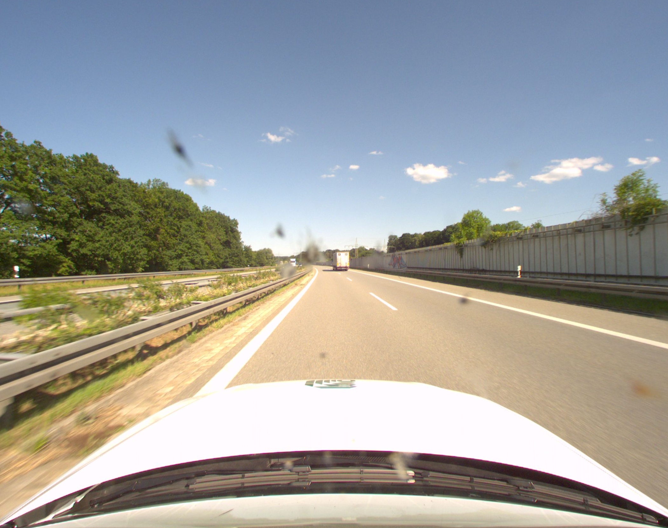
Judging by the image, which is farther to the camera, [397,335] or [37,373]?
[397,335]

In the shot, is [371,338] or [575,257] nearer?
[371,338]

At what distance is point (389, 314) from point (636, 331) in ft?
17.2

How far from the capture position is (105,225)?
49.1 m

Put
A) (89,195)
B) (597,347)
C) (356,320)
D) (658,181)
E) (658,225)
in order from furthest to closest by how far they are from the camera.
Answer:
(89,195)
(658,181)
(658,225)
(356,320)
(597,347)

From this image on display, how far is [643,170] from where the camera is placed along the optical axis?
14.6m

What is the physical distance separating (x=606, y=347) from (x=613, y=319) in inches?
126

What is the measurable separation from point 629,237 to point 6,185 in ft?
173

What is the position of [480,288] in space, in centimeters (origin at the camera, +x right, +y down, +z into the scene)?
(804, 133, 1714)

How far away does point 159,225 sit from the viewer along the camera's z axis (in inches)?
2430

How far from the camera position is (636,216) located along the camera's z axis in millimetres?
10665

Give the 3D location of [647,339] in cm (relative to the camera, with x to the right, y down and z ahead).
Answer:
(577, 136, 584)

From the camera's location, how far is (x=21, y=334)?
10.1 ft

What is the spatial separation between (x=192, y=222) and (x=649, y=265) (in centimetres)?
8101

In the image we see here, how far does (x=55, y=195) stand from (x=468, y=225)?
5335 cm

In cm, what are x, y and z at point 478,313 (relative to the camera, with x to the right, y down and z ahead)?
(409, 140, 889)

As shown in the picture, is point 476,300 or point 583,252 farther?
point 583,252

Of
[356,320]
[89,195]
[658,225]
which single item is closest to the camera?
[356,320]

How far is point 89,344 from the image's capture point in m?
3.27

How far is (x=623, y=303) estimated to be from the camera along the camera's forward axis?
9.71m

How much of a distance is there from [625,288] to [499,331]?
5.80m

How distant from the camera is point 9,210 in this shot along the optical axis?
38765 millimetres

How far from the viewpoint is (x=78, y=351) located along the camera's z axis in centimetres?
322
